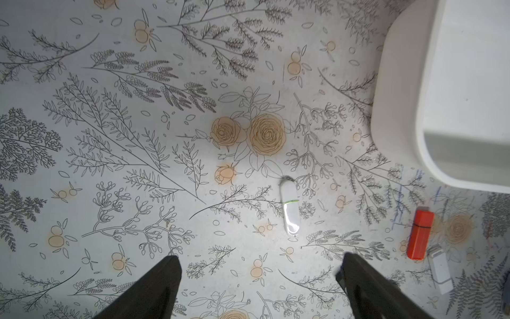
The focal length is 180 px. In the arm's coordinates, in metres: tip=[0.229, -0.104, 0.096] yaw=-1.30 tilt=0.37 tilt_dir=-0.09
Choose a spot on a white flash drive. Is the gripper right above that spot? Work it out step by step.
White flash drive: at (287, 186)
Spot straight below the gripper: (243, 199)
Error right in the picture ≈ 0.043 m
Error up in the picture ≈ 0.014 m
Picture right, in the arm's axes = (cos(yaw), sin(yaw)) = (cos(-1.30), sin(-1.30)) = (0.267, -0.964)
Picture up, in the arm's axes = (-sin(yaw), cos(yaw)) = (0.964, 0.267)
Move = error right × picture right + error up × picture up = 0.043 × (0.267, -0.964) + 0.014 × (0.964, 0.267) = (0.025, -0.038) m
New position = tip + move = (0.229, -0.104) + (0.025, -0.038) = (0.254, -0.142) m
Distance to move = √(0.025² + (-0.038)²) = 0.045 m
Lined up (within 0.02 m)? 0.045 ≥ 0.02, so no
